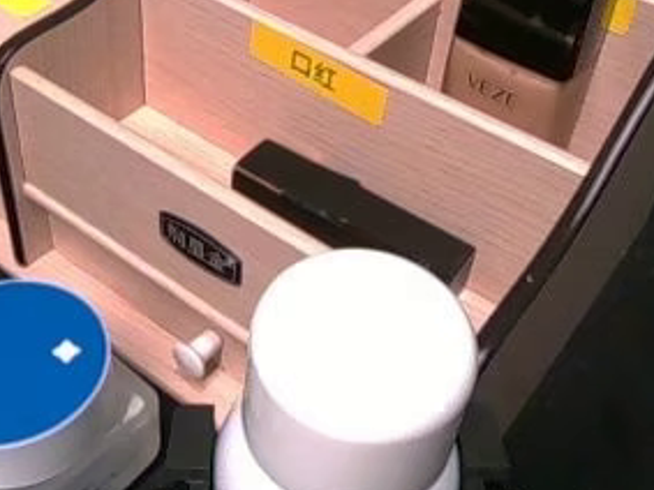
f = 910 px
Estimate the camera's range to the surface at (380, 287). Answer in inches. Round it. 6 inches
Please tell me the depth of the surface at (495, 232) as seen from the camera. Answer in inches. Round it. 10 inches
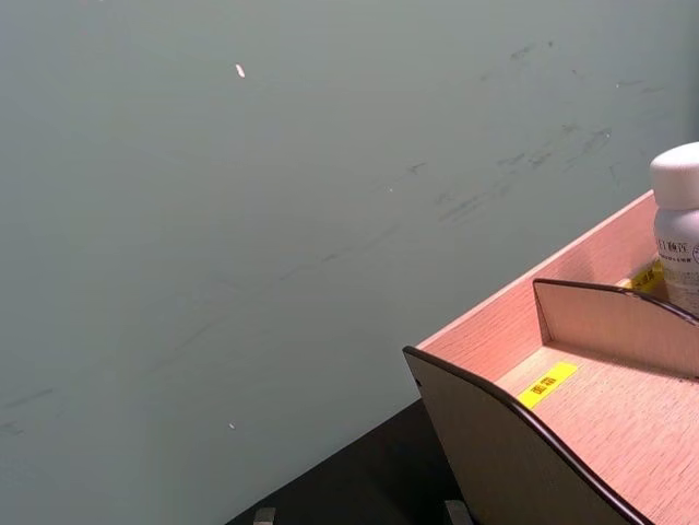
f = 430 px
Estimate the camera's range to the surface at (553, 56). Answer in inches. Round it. 17 inches
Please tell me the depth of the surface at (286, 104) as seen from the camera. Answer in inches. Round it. 14 inches
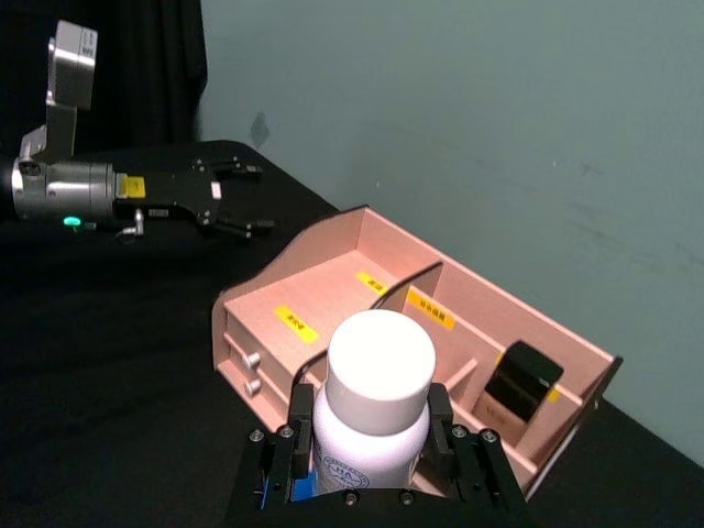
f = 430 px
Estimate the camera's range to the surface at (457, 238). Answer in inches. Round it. 23 inches
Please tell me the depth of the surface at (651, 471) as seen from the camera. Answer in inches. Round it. 16 inches
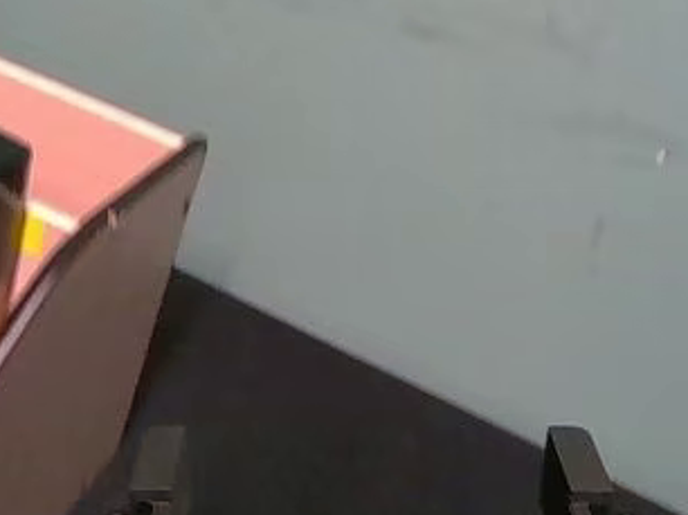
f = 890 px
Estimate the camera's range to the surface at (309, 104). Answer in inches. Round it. 17 inches
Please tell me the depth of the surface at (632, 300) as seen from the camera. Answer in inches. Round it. 17 inches
